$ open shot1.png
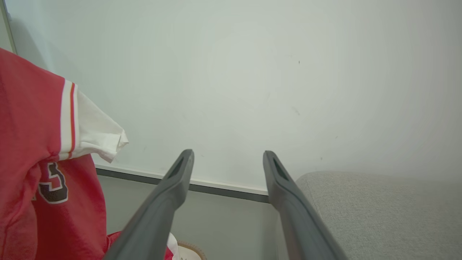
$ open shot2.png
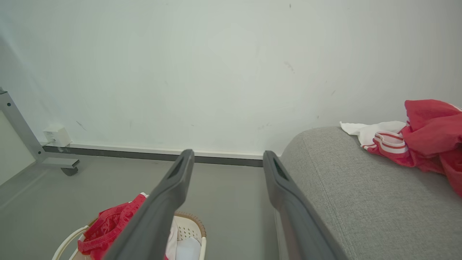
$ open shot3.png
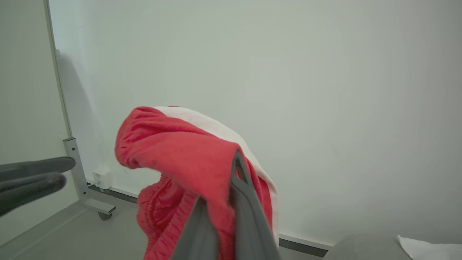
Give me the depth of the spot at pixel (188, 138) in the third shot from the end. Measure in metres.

I'd say 0.752 m.

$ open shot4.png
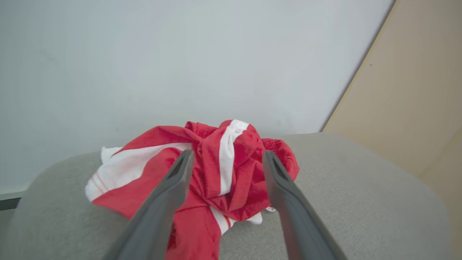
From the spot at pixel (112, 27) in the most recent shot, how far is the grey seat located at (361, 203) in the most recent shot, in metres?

Roughly 0.632 m.

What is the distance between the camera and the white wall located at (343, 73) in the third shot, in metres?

Roughly 0.481 m.

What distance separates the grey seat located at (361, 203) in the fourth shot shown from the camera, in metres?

About 0.320 m from the camera.

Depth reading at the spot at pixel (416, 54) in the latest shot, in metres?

0.653 m.

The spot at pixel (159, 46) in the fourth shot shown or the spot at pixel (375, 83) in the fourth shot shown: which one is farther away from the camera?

That's the spot at pixel (375, 83) in the fourth shot shown.

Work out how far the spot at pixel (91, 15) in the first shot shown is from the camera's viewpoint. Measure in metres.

I'd estimate 0.614 m.

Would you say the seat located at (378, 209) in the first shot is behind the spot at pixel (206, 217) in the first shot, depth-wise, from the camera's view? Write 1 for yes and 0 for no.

0

